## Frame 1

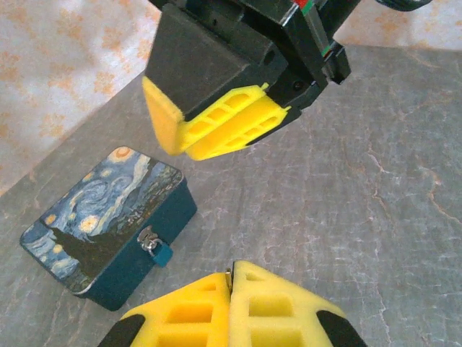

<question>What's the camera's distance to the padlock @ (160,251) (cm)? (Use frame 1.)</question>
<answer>34 cm</answer>
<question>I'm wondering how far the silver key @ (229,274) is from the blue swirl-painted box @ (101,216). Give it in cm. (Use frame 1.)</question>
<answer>29 cm</answer>
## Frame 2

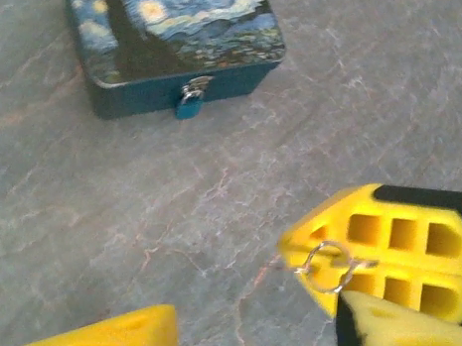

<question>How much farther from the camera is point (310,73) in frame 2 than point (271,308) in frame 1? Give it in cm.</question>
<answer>38 cm</answer>
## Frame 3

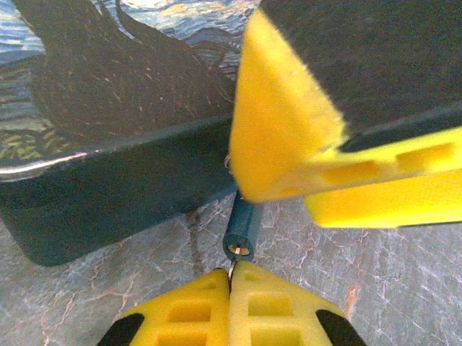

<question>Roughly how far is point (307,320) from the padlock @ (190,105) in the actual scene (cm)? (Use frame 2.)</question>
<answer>23 cm</answer>
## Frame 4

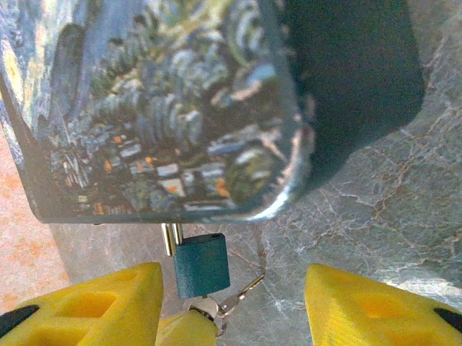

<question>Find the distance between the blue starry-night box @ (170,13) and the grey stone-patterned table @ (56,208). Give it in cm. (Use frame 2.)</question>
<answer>19 cm</answer>
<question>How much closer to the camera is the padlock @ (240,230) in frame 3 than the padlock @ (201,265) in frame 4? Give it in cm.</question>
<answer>3 cm</answer>
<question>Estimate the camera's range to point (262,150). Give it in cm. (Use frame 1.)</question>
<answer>46 cm</answer>
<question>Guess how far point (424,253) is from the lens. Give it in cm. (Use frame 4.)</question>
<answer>9 cm</answer>
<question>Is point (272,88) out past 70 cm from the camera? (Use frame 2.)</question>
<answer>no</answer>
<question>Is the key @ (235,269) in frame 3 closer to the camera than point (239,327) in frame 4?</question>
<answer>yes</answer>
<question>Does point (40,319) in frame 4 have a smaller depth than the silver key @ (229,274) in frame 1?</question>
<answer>yes</answer>
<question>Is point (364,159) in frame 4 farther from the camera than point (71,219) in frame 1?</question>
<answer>no</answer>
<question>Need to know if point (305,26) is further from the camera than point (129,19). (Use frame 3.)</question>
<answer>no</answer>
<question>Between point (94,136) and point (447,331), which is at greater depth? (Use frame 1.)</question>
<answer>point (94,136)</answer>
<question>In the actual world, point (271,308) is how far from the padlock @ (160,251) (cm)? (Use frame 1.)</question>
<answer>29 cm</answer>
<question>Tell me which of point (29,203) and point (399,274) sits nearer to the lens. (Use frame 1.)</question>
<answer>point (399,274)</answer>
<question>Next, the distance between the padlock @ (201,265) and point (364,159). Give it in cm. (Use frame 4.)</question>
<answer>8 cm</answer>
